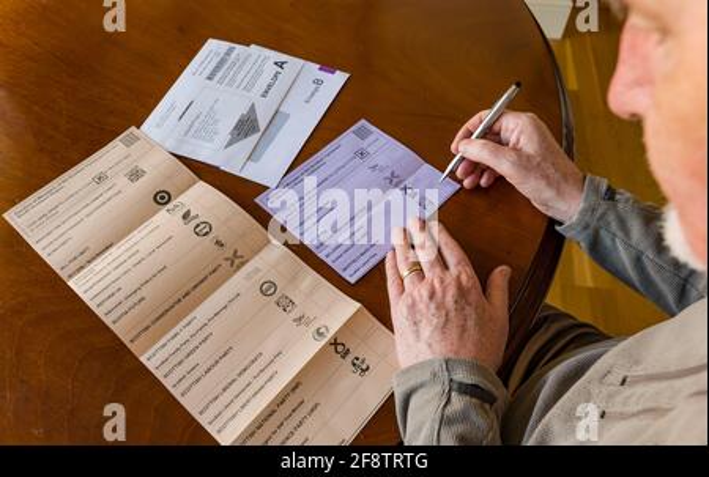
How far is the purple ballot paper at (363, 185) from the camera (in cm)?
70.2
